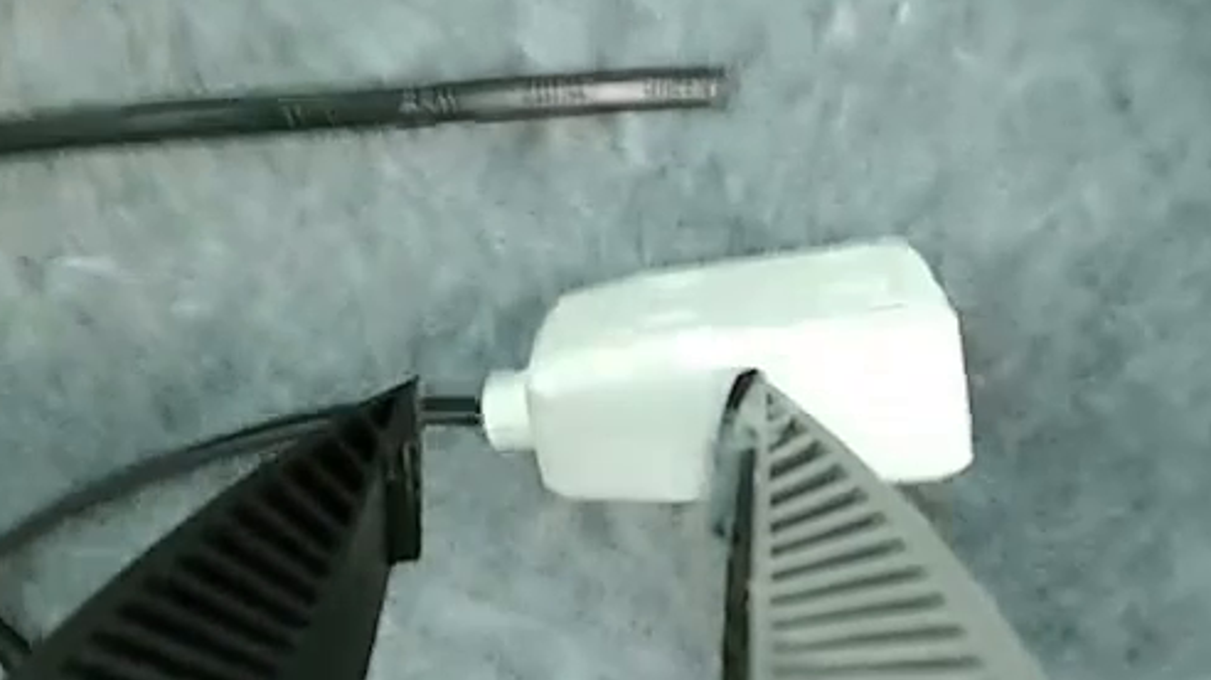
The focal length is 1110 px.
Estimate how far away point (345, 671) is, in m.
0.10
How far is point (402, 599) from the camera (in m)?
0.17
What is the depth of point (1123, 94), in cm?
14.0
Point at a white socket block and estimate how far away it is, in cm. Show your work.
Pixel: (619, 392)
Edge pixels: (484, 398), (960, 355)
Span in pixels = sqrt((960 - 484)^2 + (398 - 355)^2) = 478 px
True span ≈ 5.9 cm
Distance from the camera = focal length * true span / span in pixels = 1110 * 5.9 / 478 = 13.7 cm
